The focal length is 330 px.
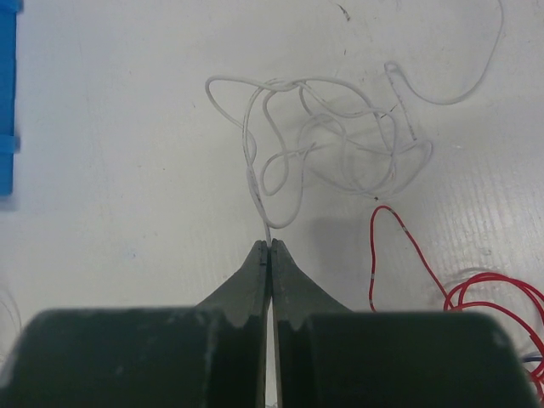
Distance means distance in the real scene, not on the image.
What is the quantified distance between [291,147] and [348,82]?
5.1 centimetres

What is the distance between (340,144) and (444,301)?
0.103 metres

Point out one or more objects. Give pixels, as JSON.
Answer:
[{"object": "white cable", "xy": [327, 140]}]

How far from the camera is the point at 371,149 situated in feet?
0.633

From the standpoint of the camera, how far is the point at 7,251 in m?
0.315

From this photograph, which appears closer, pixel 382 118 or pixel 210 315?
pixel 210 315

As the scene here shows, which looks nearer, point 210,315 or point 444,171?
point 210,315

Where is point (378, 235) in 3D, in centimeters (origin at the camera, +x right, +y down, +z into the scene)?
(6.1, 1.5, 19.0)

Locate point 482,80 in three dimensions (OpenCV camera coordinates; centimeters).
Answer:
(11.0, -6.7, 17.3)

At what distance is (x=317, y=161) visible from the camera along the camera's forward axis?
205 mm

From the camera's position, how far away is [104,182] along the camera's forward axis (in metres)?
0.270

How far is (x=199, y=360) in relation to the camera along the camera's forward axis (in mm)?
31

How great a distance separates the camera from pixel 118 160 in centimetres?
26.5

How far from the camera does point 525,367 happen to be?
0.163 meters

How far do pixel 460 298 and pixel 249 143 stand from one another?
0.151m

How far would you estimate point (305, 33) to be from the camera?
0.209m

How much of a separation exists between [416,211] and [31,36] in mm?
370

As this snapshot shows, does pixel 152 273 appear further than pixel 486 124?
Yes
